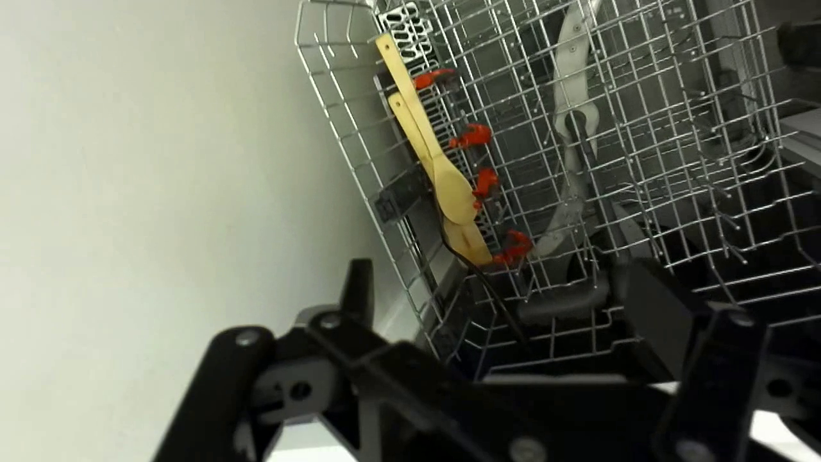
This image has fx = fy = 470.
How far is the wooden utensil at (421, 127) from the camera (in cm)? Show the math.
Physical size ≈ 30.0 cm
Edge pixels: (377, 39), (468, 222)
Apparent size = sqrt((468 - 377)^2 + (222 - 39)^2) = 204 px
Depth = focal length * physical size / apparent size = 470 * 30.0 / 204 = 69.1 cm
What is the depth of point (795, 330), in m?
0.510
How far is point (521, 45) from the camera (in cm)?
62.7
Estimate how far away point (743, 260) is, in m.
0.622
